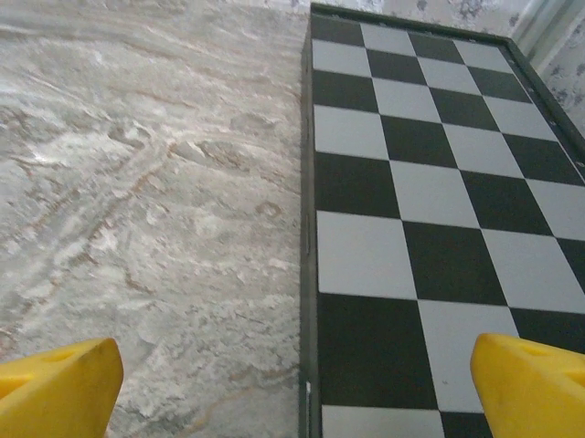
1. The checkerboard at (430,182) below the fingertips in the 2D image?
No.
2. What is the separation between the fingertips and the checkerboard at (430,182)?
12.6cm.
